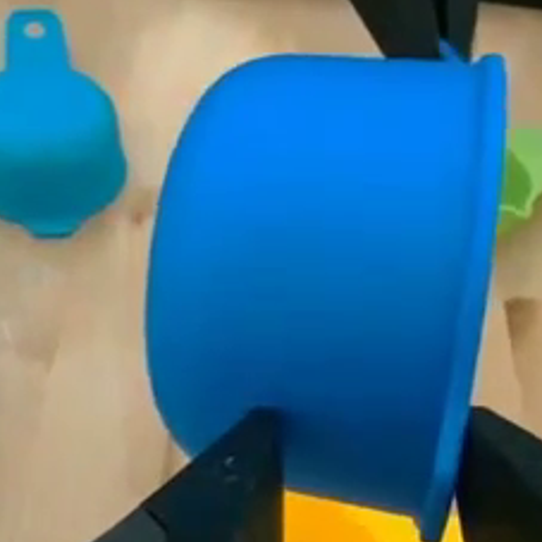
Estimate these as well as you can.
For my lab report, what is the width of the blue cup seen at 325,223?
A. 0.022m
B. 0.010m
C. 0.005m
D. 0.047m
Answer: D.
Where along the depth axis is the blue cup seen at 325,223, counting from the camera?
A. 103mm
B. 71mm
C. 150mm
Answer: A.
